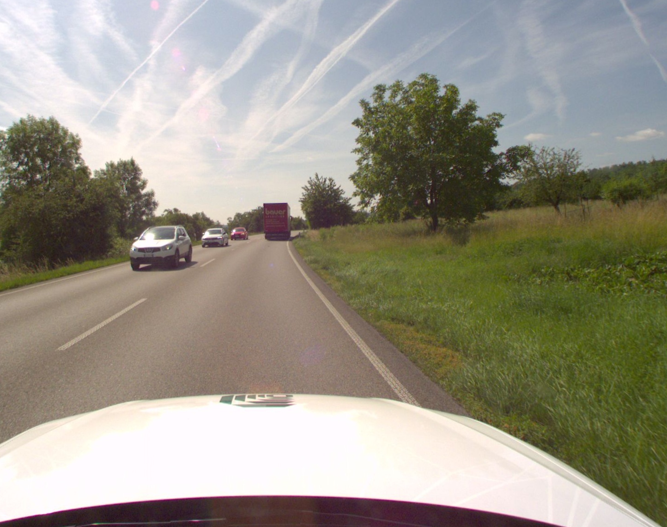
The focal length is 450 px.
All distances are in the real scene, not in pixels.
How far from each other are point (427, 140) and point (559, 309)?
21.8 metres

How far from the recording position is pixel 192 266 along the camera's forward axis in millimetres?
16985

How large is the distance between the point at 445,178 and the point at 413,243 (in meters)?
4.52

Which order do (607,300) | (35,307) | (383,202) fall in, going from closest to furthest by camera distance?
1. (607,300)
2. (35,307)
3. (383,202)

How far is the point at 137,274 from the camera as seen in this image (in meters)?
14.4

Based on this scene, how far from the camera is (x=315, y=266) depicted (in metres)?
15.9

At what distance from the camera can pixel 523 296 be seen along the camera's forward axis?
7.24 metres

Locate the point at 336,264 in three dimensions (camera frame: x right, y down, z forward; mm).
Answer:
(1, 27, 14950)

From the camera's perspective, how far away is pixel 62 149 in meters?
29.4

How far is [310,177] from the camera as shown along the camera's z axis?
235ft

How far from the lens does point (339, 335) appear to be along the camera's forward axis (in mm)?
6464

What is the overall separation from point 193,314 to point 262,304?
155 centimetres

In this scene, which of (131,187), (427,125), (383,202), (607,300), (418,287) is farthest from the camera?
(131,187)

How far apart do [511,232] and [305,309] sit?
48.7ft

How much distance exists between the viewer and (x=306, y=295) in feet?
33.2

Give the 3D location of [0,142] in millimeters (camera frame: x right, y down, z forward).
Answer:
(-23666, -8432, 27713)

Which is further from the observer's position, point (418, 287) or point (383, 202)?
point (383, 202)

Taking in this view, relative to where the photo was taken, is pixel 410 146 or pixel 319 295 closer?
pixel 319 295

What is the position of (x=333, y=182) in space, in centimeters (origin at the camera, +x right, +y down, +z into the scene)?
(-30, -1240, 6970)

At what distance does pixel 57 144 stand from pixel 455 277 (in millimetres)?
30398

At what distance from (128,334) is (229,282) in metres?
6.02

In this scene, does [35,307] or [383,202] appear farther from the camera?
[383,202]

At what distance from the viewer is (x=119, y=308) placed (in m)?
8.05
